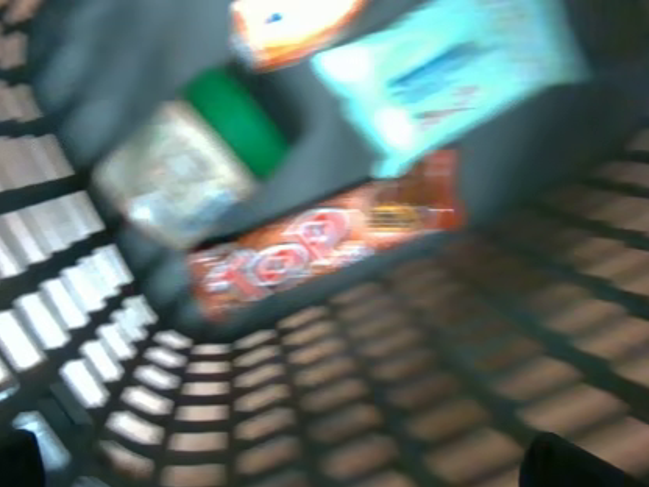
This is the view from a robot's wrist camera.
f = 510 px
To make the red chocolate bar at pixel (397, 209)'s bounding box enclose the green lid at pixel (217, 94) as well, do you extend it on the right or left side?
left
If you walked around to the far side and faced the camera, would the green lid at pixel (217, 94) be on your left or right relative to the red chocolate bar at pixel (397, 209)?
right
